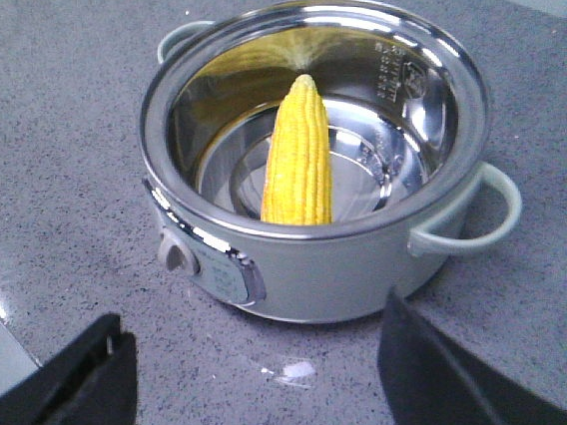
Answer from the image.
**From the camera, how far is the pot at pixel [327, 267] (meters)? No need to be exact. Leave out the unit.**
0.29

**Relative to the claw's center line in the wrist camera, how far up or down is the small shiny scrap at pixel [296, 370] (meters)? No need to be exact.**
0.17 down

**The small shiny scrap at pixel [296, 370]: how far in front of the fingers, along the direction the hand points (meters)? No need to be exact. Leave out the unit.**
0.20

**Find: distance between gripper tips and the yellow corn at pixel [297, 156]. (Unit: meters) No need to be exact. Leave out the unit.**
0.26

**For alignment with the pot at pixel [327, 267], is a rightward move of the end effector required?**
Yes.

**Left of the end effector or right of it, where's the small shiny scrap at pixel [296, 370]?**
right

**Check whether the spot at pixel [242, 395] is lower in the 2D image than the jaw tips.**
Yes.

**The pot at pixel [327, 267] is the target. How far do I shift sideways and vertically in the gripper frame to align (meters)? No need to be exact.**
0.05 right and 0.06 down

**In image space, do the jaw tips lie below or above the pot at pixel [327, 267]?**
Below.

